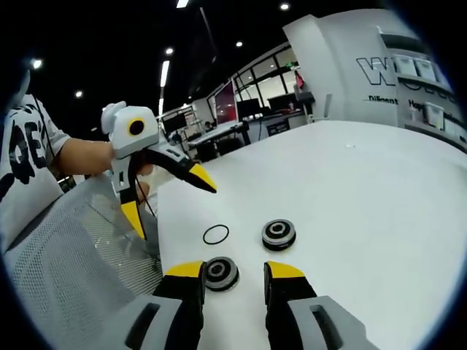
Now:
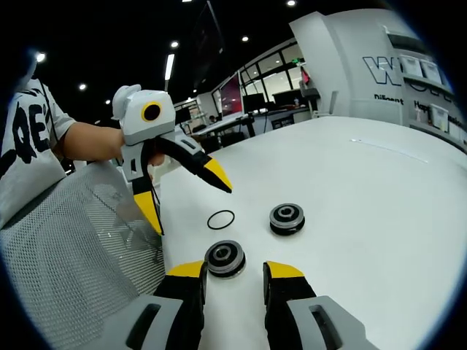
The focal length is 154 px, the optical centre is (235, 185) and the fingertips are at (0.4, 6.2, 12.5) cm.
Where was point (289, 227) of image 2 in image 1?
[280, 244]
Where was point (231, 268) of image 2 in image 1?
[226, 283]
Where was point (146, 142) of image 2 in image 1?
[133, 155]
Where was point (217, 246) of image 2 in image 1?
[212, 263]
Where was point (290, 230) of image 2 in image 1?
[282, 246]
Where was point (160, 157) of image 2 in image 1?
[148, 167]
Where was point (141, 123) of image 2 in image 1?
[128, 138]
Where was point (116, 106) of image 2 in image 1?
[104, 123]
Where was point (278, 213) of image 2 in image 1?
[269, 230]
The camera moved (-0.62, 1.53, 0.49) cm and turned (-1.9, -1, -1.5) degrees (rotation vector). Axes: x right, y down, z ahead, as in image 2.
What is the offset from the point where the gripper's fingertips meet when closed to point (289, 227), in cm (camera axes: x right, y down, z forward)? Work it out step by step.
In image 1: (280, 244)
Lens distortion: too large to triangulate
Depth ≈ 16.0 cm
Right of the camera ≈ 6.0 cm
Down from the camera ≈ 4.7 cm
From the fingertips = (right, down, depth) - fingertips = (6.0, 4.7, 16.0) - (0.4, 6.2, 12.5) = (5.6, -1.5, 3.5) cm
Between the fingers? no
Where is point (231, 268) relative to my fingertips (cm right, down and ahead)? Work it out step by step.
In image 1: (226, 283)
Lens distortion: too large to triangulate
Depth ≈ 13.3 cm
Right of the camera ≈ -0.3 cm
Down from the camera ≈ 7.9 cm
From the fingertips = (right, down, depth) - fingertips = (-0.3, 7.9, 13.3) - (0.4, 6.2, 12.5) = (-0.7, 1.7, 0.8) cm
Between the fingers? maybe
